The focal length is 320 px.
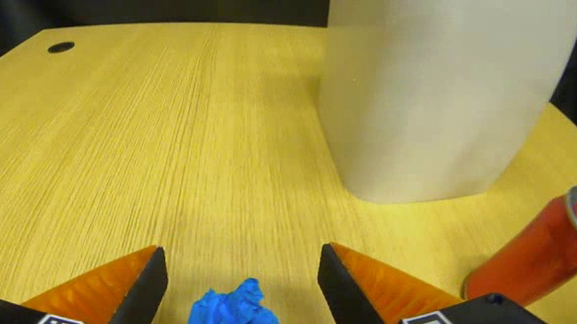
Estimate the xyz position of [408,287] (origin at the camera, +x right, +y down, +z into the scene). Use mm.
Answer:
(48, 57, 109)

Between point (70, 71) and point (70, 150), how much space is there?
0.202 meters

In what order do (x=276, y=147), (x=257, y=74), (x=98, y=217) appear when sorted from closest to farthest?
(x=98, y=217), (x=276, y=147), (x=257, y=74)

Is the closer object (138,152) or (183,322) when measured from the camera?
(183,322)

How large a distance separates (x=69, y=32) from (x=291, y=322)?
649 millimetres

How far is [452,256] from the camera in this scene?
20.6cm

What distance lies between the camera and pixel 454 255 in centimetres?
20.6

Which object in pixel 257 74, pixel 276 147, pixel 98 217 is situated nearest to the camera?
pixel 98 217

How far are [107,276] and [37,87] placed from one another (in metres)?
0.356

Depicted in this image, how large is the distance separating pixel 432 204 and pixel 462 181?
0.033 meters

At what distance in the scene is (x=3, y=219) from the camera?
6.43 inches

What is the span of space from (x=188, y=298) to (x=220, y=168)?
0.121m

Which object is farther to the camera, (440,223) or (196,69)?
(196,69)

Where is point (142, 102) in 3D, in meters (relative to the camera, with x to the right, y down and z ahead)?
(-0.155, -0.070, 0.305)

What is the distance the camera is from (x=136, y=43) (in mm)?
430

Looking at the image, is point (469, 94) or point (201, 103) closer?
point (469, 94)

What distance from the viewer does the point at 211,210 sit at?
0.701 ft

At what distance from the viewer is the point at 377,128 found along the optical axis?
198 mm

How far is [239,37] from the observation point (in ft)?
1.600

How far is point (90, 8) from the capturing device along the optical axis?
0.466m

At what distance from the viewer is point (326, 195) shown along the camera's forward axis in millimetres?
240

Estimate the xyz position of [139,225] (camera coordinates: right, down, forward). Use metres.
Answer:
(-0.098, 0.052, 0.192)

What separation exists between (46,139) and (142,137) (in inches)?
4.01
